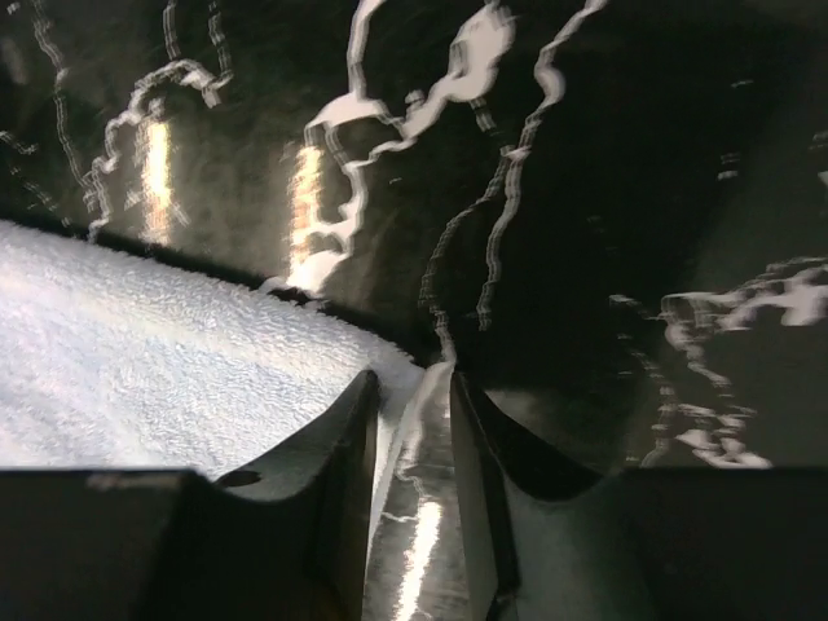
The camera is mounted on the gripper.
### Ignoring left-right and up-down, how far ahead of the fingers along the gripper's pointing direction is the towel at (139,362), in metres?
about 0.016 metres

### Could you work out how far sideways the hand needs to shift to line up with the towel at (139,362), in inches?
left 3.6 inches

